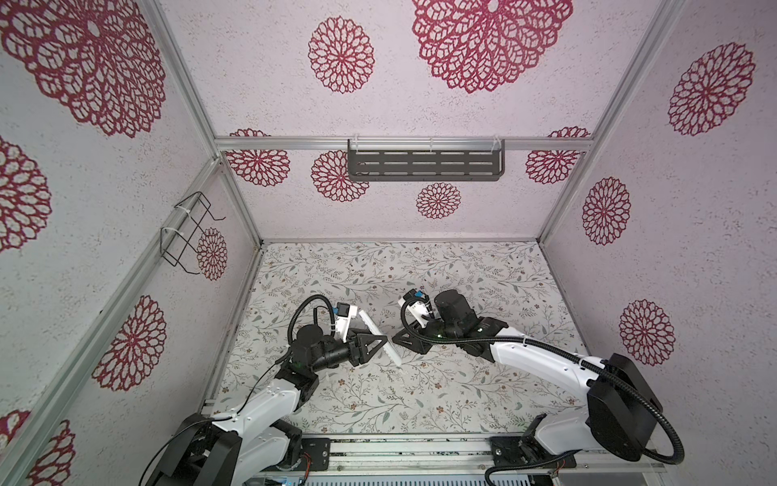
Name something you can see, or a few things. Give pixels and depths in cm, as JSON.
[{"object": "aluminium base rail", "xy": [323, 456], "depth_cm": 74.4}]
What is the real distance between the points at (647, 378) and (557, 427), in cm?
40.7
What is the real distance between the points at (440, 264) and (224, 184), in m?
0.82
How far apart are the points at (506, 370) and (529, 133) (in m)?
0.73
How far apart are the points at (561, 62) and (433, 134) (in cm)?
36.9
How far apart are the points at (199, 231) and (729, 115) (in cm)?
123.9
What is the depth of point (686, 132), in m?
0.68
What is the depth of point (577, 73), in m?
0.82
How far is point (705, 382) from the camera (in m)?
0.65
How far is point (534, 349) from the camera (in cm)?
53.0
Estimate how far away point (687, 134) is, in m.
0.68
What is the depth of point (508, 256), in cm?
118.7
